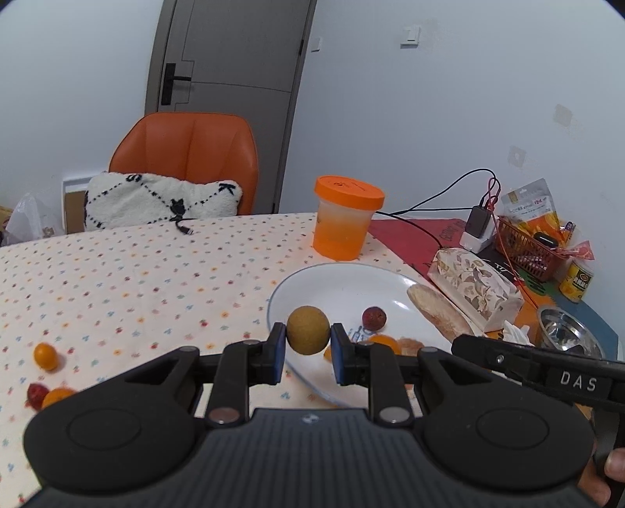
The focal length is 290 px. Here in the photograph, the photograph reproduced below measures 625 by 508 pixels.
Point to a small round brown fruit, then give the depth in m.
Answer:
(308, 330), 0.147 m

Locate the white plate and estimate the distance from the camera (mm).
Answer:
(335,273), 335 mm

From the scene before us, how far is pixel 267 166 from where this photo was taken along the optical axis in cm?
177.3

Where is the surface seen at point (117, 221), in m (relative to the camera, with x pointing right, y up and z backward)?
(-0.519, 0.107, -0.655)

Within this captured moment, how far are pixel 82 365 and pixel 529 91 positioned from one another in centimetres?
107.8

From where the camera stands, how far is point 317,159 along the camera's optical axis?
1.51 metres

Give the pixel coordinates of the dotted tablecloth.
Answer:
[136, 281]

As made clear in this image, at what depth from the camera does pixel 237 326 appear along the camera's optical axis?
28.0cm

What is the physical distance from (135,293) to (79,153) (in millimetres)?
1468

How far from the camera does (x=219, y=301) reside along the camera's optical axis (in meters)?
0.30

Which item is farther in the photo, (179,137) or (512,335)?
(179,137)

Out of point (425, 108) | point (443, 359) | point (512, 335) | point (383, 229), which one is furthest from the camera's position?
point (425, 108)

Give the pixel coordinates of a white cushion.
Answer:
[160, 201]

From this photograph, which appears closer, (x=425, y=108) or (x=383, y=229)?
(x=383, y=229)

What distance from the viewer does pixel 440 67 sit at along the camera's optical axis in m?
0.79

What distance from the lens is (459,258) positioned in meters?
0.39

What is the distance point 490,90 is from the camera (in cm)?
66.1

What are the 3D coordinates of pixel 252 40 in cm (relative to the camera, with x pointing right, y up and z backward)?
(-32.5, 125.5, -127.7)

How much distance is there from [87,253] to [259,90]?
4.978 ft

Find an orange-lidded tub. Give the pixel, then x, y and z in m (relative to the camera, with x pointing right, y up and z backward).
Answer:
(346, 217), at (0.050, 0.061, -0.402)

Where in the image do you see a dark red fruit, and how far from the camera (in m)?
(374, 317), 0.291 m

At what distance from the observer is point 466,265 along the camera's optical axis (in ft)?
1.22

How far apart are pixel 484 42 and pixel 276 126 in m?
1.31
